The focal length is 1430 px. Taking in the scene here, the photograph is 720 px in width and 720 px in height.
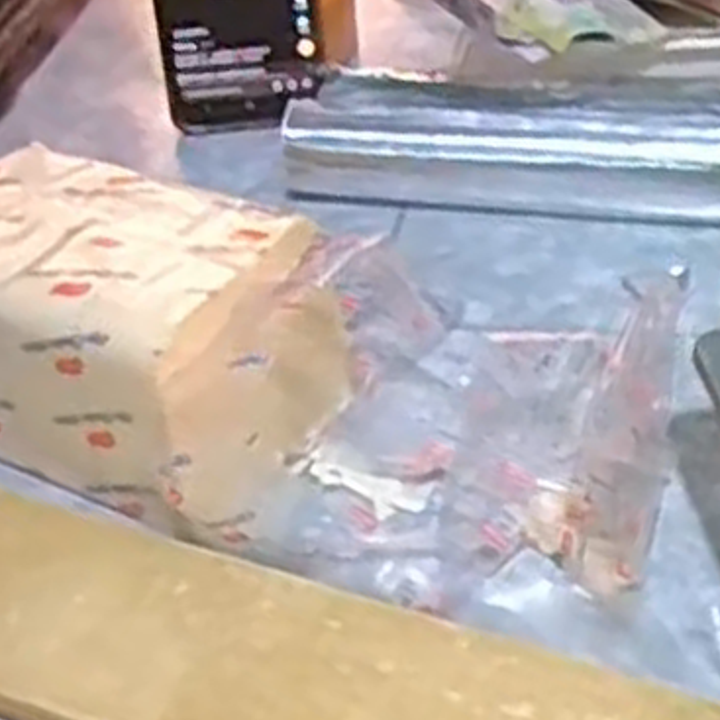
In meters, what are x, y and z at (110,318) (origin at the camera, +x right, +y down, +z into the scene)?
(-0.076, -0.013, 0.440)

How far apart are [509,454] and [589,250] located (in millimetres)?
147

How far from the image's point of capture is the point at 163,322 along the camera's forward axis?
43.9 cm

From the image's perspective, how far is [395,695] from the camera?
0.393 metres

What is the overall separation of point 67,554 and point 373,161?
0.230m

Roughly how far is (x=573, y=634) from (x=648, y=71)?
11.00 inches

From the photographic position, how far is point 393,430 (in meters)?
0.494

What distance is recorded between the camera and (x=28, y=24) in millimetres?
726

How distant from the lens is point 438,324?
53.9cm

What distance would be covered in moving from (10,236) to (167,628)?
15.1 centimetres

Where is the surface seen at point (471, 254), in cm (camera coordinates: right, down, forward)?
(4.6, -4.4, 58.5)

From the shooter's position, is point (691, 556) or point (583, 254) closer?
point (691, 556)

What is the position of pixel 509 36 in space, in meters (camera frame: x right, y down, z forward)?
(0.065, -0.141, 0.616)

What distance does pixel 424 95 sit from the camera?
2.046ft

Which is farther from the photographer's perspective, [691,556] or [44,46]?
[44,46]

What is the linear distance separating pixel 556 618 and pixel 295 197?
260mm

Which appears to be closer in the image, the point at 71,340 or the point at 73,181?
the point at 71,340

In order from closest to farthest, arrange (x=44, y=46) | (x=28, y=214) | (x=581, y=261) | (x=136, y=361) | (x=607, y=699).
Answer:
(x=607, y=699) < (x=136, y=361) < (x=28, y=214) < (x=581, y=261) < (x=44, y=46)

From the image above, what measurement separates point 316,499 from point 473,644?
0.093m

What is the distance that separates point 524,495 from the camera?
1.514 ft

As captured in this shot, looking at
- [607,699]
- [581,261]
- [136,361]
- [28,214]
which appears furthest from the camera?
[581,261]

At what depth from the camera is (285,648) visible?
16.15 inches

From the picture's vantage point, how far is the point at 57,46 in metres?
0.769
